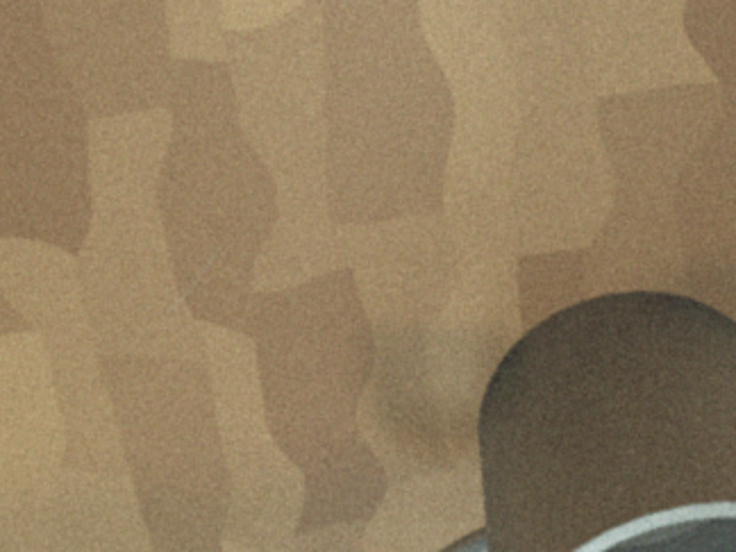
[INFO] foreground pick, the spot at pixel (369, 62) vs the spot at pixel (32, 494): the spot at pixel (369, 62)
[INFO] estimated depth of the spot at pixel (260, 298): 26.0 centimeters
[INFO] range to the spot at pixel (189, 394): 27.2 centimeters
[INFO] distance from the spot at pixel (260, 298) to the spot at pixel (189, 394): 3.2 centimeters
